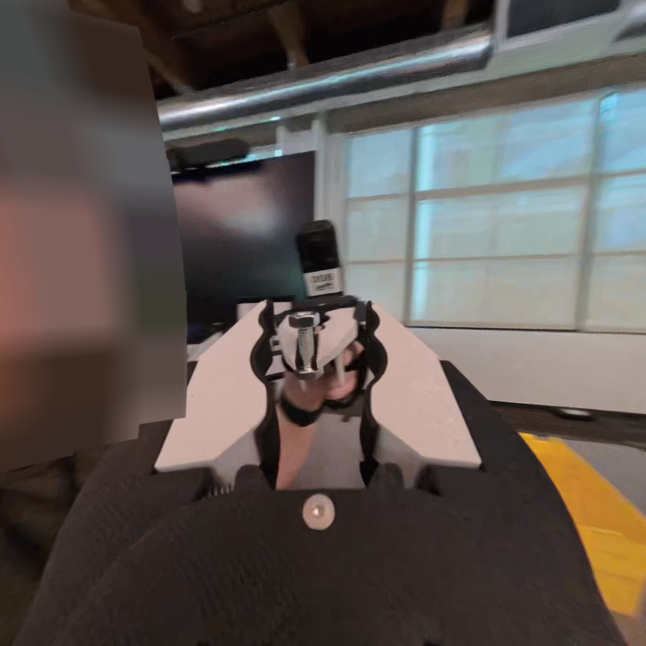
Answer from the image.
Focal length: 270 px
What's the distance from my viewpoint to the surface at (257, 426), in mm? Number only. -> 69
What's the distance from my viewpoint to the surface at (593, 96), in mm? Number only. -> 2335
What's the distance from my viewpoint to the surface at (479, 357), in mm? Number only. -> 2697
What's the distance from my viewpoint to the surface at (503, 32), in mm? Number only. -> 1693
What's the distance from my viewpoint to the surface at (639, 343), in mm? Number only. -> 2349
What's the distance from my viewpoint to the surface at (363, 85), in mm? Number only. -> 2107
